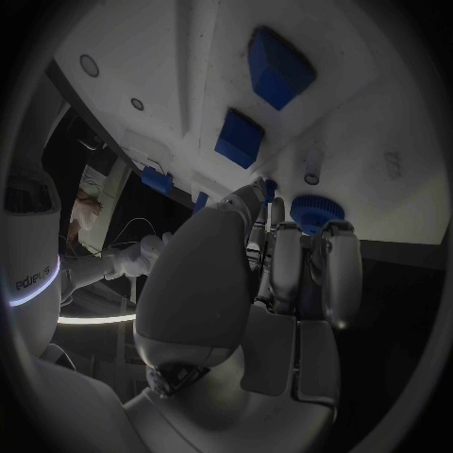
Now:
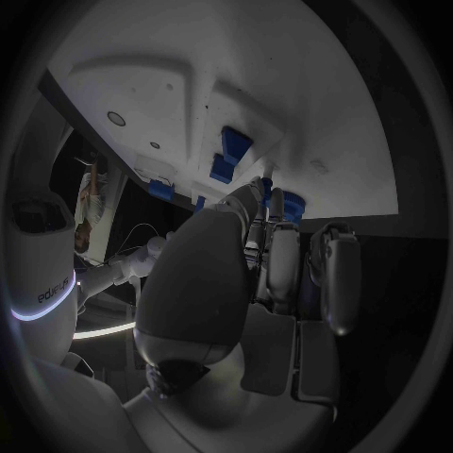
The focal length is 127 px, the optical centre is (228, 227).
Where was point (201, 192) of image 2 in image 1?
[203, 186]
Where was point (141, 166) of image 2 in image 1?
[129, 145]
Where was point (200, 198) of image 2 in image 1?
[201, 195]
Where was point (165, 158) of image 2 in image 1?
[157, 134]
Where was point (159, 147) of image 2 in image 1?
[142, 108]
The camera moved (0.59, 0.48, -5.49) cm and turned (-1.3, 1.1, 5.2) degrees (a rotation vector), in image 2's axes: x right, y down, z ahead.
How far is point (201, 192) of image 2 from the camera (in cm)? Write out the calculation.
Match in image 1: (203, 186)
Lens distortion: too large to triangulate
Depth ≈ 23.3 cm
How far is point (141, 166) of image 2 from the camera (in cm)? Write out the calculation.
Match in image 1: (129, 145)
Lens distortion: too large to triangulate
Depth ≈ 17.3 cm
